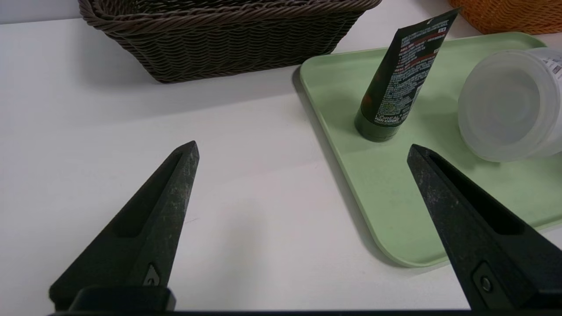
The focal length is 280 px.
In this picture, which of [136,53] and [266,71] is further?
[266,71]

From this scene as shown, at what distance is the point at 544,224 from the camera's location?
0.857ft

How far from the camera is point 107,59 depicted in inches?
13.95

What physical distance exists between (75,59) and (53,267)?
26.2 cm

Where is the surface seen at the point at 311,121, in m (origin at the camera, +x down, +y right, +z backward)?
(-0.044, 0.035, -0.319)

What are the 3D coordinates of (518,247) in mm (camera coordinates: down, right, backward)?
(22, 60, -70)

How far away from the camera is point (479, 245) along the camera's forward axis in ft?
0.256

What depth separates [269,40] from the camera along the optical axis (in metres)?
0.310

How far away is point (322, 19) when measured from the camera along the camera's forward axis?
29.3 cm

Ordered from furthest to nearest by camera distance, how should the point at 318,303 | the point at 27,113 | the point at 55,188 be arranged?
1. the point at 27,113
2. the point at 55,188
3. the point at 318,303

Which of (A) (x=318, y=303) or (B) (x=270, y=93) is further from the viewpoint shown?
(B) (x=270, y=93)

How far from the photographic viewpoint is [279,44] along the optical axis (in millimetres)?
322

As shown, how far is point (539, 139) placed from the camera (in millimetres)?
236

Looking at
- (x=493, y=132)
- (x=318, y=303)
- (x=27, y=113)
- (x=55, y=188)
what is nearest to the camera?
(x=318, y=303)

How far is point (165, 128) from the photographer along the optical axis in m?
0.300

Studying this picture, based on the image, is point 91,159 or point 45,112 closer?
point 91,159

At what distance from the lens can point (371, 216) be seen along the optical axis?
0.846 feet

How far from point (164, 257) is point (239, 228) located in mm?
164

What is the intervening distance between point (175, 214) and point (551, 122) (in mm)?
290

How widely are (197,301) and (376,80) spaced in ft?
0.767

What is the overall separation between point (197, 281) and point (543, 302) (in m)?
0.209

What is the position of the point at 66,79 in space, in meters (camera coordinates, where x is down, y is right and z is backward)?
(-0.095, -0.253, -0.330)

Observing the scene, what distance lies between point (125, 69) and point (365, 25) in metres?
0.348
